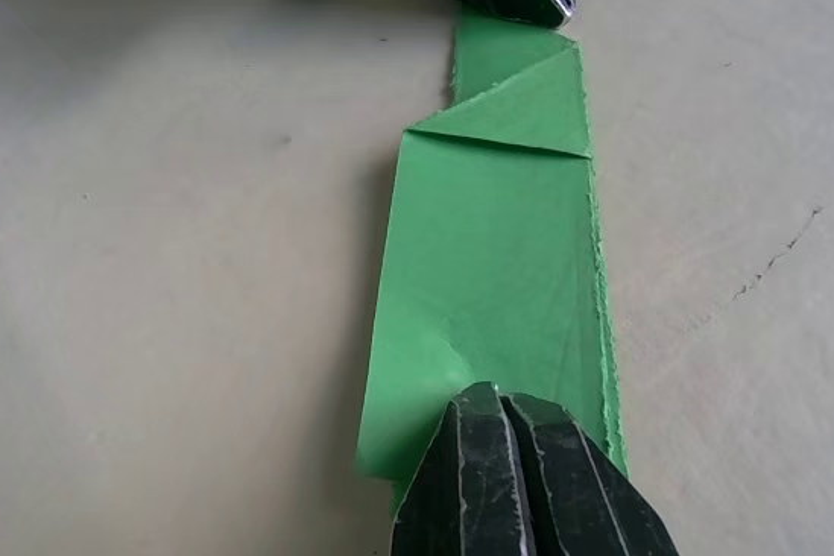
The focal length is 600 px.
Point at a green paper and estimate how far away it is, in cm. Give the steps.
Location: (494, 281)
Opposite edges: (384, 255), (599, 236)
Size in pixels = √((599 - 384)² + (255 - 236)²) = 216 px
Real size ≈ 4.4 cm
Distance = focal length · real size / size in pixels = 600 · 4.4 / 216 = 12.2 cm
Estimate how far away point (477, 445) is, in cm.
7.3
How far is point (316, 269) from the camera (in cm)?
12.4
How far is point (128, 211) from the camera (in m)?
0.133
